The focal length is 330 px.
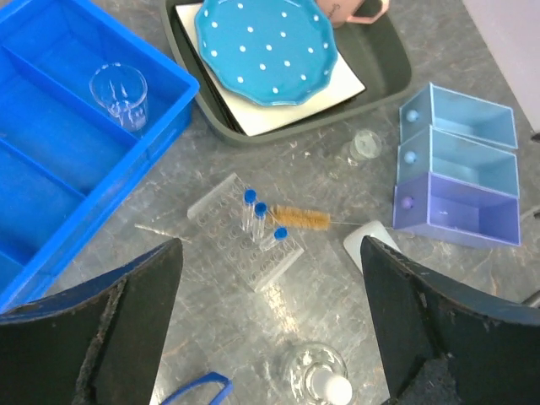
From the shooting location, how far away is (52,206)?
37.1 cm

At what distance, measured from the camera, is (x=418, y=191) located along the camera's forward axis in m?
0.463

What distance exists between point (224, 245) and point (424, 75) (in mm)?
484

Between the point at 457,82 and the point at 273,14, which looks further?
the point at 457,82

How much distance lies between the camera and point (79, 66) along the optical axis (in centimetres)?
41.9

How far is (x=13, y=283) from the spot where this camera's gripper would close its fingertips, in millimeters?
258

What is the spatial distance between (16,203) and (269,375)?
0.350 meters

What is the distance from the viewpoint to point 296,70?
1.505ft

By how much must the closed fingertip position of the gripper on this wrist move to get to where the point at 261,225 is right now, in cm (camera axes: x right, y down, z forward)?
(-1.5, 0.8, 25.0)

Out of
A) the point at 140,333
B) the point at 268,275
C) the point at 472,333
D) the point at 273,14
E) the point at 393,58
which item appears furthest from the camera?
the point at 393,58

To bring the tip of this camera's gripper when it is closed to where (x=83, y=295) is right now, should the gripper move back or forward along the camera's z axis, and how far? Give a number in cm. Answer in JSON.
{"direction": "back", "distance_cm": 6.5}

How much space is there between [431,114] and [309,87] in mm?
186

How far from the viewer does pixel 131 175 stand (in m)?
0.374

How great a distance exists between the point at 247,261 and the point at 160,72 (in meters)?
0.249

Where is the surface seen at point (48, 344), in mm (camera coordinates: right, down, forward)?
(-43, 26, 61)

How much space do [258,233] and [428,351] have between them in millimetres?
330

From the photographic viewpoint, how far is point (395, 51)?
0.531 m

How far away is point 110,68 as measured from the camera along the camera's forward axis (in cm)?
36.3

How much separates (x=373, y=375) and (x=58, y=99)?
0.530 m

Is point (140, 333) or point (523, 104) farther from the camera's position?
point (523, 104)

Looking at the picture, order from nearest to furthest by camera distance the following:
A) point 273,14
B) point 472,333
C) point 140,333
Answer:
1. point 472,333
2. point 140,333
3. point 273,14

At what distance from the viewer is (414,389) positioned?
0.306 ft

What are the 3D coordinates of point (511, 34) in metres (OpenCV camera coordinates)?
(0.483, -0.346, 0.667)

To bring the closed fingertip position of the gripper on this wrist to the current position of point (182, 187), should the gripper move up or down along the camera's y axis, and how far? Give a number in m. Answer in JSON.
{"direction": "up", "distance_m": 0.039}

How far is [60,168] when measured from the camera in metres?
0.384

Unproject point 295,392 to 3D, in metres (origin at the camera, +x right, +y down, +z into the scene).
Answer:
(0.025, 0.227, 0.395)

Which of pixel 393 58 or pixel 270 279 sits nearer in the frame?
pixel 270 279
